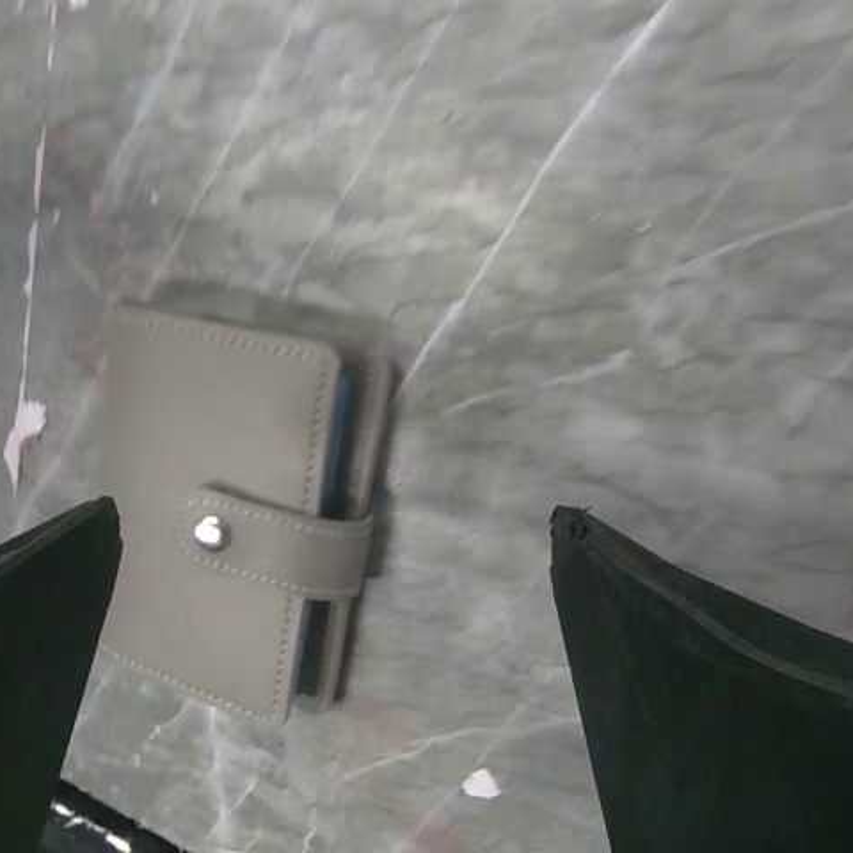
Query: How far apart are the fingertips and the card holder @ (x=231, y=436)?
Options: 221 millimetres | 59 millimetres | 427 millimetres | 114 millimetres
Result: 59 millimetres
